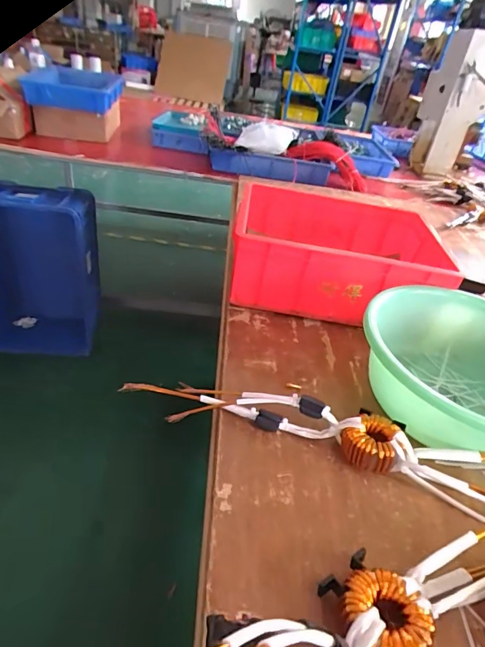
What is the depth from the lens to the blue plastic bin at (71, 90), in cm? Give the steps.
Opposite edges: (18, 83), (121, 96)
Actual size across the view ≈ 32.6 cm
Size in the image = √((121 − 18)² + (96 − 83)²) = 104 px
Focal length ≈ 420 px
Distance from the camera = focal length × actual size ÷ size in the image = 420 × 32.6 ÷ 104 = 131.7 cm
